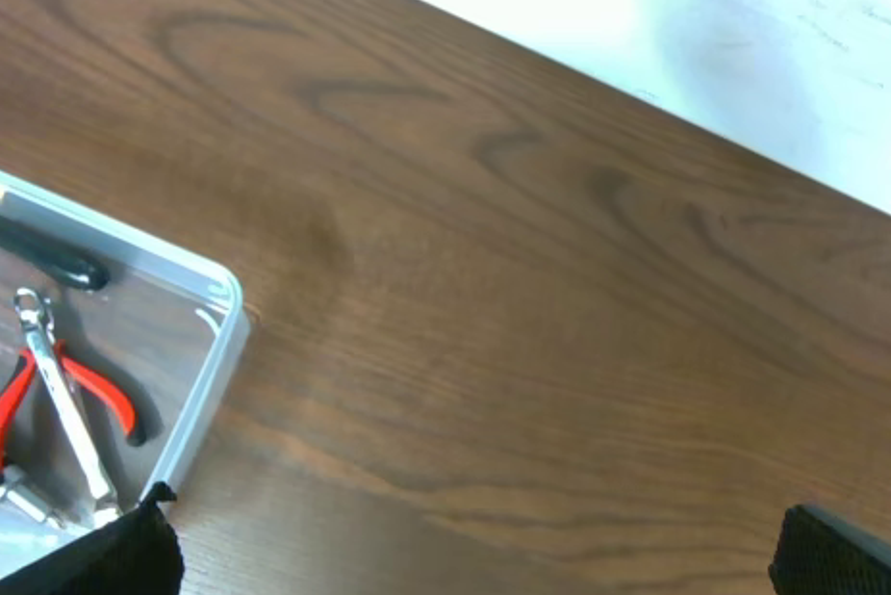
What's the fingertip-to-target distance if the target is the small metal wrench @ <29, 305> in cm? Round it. 42
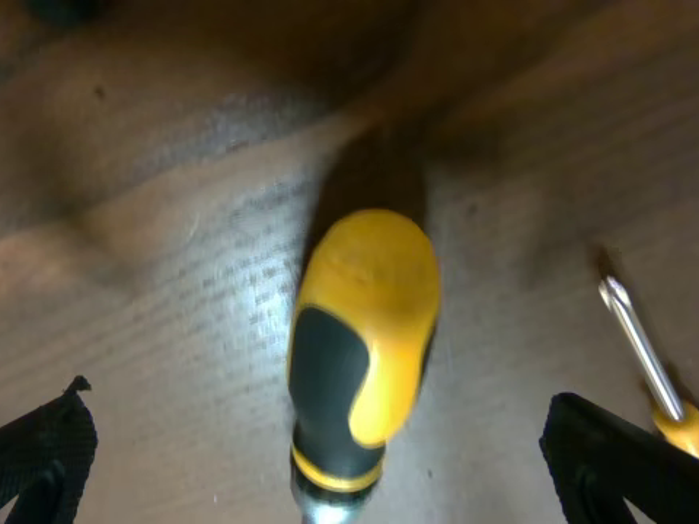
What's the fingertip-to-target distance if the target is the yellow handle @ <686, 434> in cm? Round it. 10
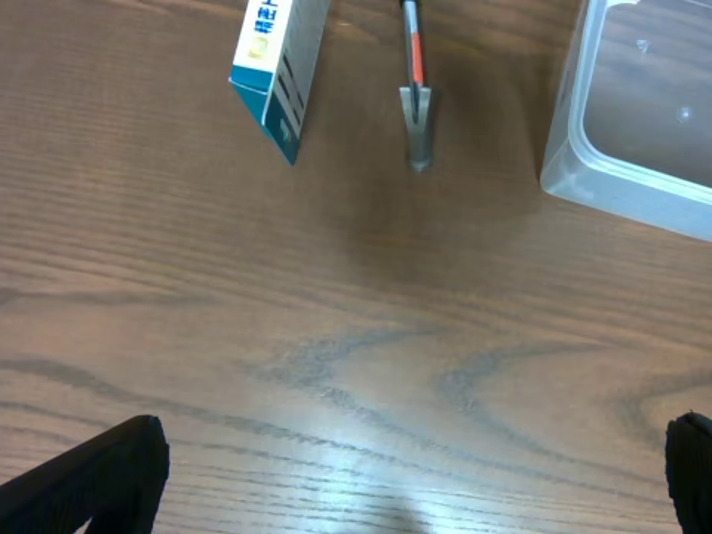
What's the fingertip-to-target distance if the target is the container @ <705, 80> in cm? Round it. 34
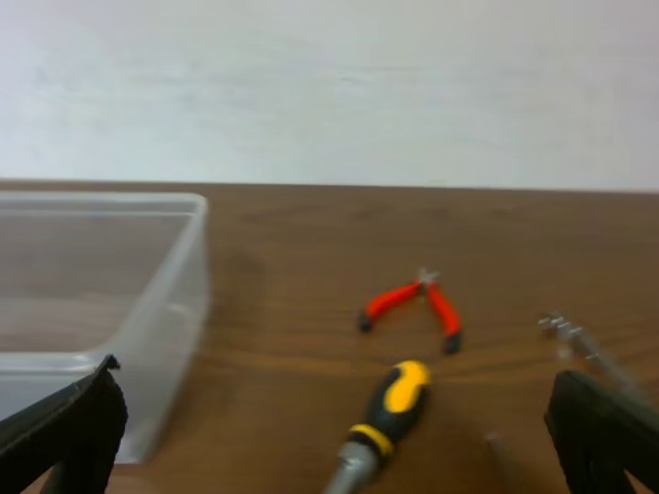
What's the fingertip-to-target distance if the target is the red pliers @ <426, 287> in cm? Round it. 33
